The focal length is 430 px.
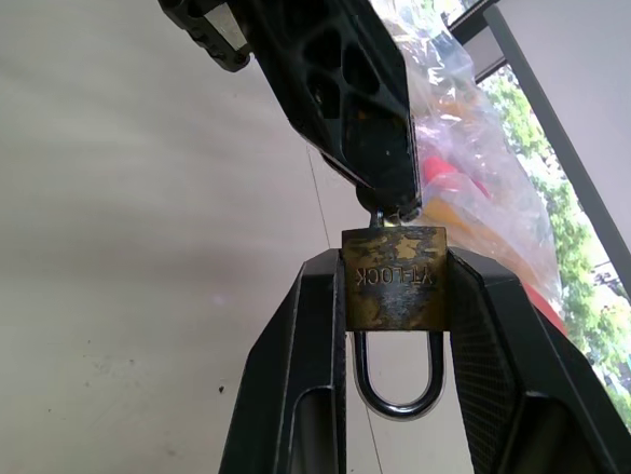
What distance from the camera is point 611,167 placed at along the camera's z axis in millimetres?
662

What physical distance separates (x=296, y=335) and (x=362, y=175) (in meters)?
0.047

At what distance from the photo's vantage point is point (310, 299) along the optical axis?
0.073 meters

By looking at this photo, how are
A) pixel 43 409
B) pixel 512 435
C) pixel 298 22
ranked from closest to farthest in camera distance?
pixel 512 435 → pixel 298 22 → pixel 43 409

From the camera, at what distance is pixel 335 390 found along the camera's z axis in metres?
0.060

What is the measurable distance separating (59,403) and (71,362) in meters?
0.017

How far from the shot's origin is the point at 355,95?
9.1cm

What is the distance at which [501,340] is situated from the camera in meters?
0.062

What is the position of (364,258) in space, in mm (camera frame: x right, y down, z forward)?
(11, 5, 96)

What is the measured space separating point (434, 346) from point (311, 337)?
41 mm

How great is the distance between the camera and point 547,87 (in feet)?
2.383

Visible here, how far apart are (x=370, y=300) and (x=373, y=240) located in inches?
0.53

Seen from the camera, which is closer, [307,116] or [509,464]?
[509,464]

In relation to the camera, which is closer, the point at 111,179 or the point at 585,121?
the point at 111,179

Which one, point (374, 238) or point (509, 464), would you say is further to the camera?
point (374, 238)

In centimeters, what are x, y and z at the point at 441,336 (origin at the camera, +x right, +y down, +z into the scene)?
(2.9, 2.3, 9.6)

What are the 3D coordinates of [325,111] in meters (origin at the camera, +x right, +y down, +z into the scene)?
(0.002, -0.027, 0.091)

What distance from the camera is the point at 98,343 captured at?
0.190 meters

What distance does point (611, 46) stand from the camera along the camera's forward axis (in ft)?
2.154

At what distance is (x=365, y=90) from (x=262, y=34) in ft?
0.078

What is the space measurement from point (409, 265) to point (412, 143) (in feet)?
0.093

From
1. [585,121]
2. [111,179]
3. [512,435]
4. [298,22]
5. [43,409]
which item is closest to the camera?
[512,435]

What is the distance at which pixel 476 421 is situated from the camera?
71 millimetres
